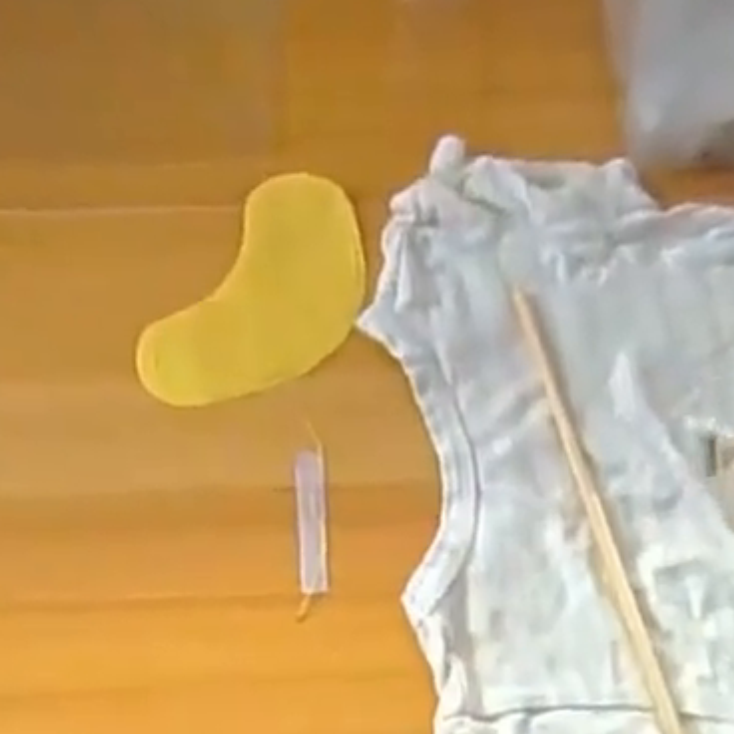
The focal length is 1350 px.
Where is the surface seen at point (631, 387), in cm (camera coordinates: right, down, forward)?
(10.6, 0.9, 54.6)

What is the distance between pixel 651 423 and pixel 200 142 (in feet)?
0.748

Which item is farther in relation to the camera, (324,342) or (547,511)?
(324,342)

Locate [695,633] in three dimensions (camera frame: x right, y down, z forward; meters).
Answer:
(0.119, 0.096, 0.483)

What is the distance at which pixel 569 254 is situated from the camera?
1.911 ft

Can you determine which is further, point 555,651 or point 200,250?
point 200,250

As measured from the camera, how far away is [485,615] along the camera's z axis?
19.08 inches

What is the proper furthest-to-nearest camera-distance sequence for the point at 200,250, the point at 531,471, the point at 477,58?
the point at 477,58 > the point at 200,250 > the point at 531,471

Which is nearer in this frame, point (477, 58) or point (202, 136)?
point (202, 136)

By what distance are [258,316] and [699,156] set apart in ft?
0.692

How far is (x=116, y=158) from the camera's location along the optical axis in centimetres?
58.5

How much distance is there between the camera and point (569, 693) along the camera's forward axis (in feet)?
1.539

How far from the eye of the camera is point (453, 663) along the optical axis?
1.547ft

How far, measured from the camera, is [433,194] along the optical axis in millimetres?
589

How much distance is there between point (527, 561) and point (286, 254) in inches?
6.83

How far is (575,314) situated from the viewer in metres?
0.566

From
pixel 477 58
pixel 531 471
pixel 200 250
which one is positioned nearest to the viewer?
pixel 531 471

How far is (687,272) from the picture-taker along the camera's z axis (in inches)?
22.97

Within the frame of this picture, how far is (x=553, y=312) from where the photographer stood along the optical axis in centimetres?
56.5

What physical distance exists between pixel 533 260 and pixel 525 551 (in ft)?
0.460

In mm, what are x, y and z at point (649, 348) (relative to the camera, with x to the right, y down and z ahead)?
(116, -7, 559)

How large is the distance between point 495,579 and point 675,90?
0.724 feet

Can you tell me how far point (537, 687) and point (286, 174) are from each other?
0.821ft
